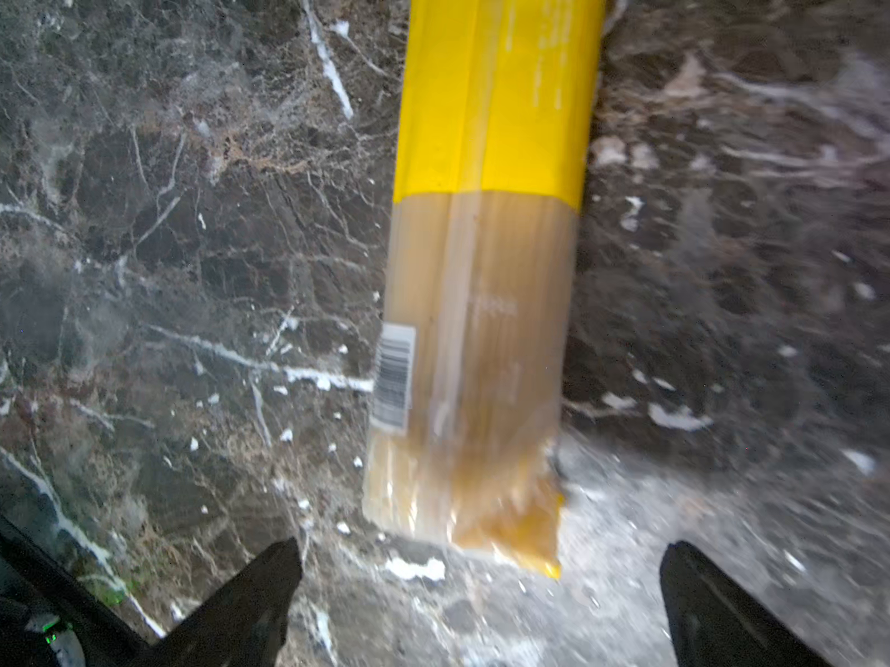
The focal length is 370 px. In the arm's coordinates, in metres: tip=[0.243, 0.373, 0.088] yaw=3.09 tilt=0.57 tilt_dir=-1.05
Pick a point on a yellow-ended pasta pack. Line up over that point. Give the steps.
Yellow-ended pasta pack: pixel (461, 487)
Spot straight below the gripper: (513, 493)
Error right in the image: about -0.019 m
Error up in the image: about 0.002 m
Image right, in the arm's axes = (cos(yaw), sin(yaw)) = (cos(3.09), sin(3.09)) = (-0.999, 0.052)
Image up, in the arm's axes = (-sin(yaw), cos(yaw)) = (-0.052, -0.999)
Move = error right * image right + error up * image up = -0.019 * (-0.999, 0.052) + 0.002 * (-0.052, -0.999) = (0.019, -0.003) m
New position = tip + move = (0.243, 0.373) + (0.019, -0.003) = (0.262, 0.370) m
Distance to move = sqrt(0.019^2 + (-0.003)^2) = 0.019 m
Lined up to begin with (within 0.02 m)? 0.019 < 0.02, so yes
